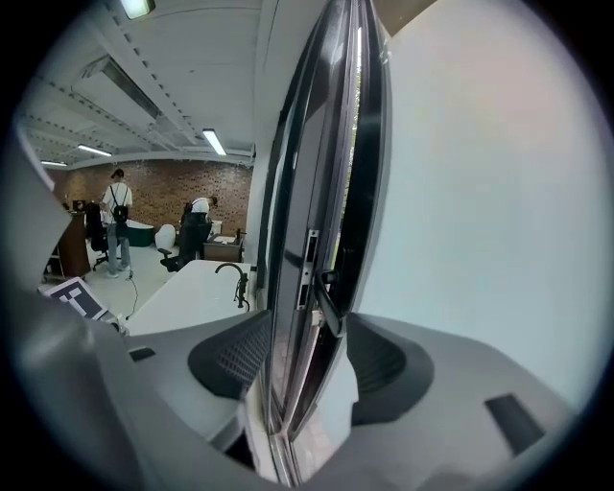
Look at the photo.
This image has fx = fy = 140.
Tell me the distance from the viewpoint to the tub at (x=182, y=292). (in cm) The tub at (x=182, y=292) sits about 87.6 cm away.
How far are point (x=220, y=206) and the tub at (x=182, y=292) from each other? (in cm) approx 302.3 cm
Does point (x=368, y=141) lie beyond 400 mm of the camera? no
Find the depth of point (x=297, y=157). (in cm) It's 21.4 cm away.
